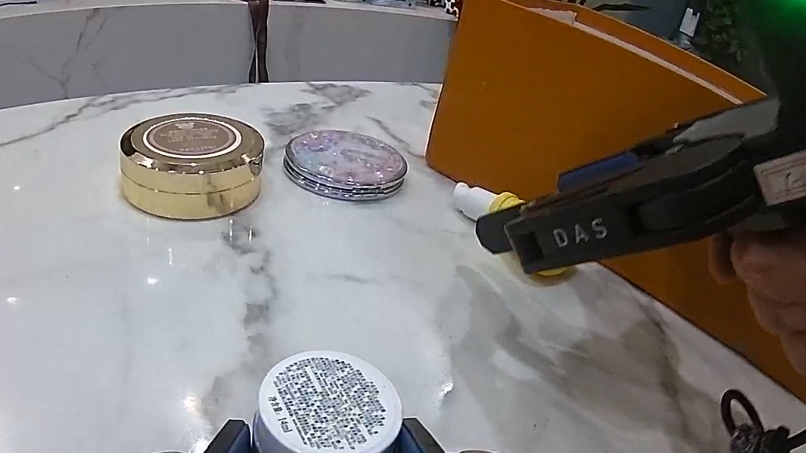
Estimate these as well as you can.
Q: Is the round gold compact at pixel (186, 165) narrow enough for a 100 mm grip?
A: yep
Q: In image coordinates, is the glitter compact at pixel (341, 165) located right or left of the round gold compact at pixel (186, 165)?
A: right
